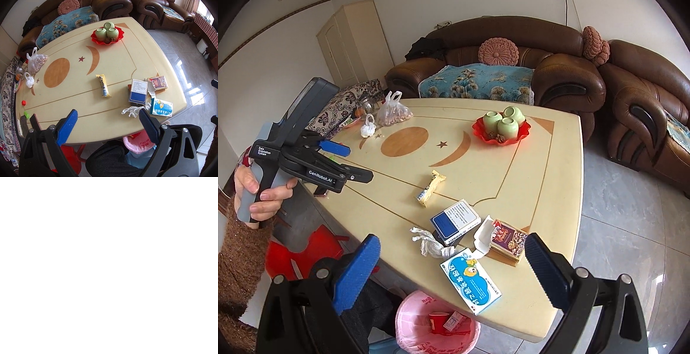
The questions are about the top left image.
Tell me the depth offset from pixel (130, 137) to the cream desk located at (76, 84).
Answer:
roughly -26.1 cm
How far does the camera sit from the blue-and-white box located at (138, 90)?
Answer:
roughly 29.0 cm
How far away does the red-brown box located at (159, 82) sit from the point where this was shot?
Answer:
roughly 31.7 cm
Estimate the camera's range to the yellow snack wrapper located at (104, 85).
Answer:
roughly 33.0 cm
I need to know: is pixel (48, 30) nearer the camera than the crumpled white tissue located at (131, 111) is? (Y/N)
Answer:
N
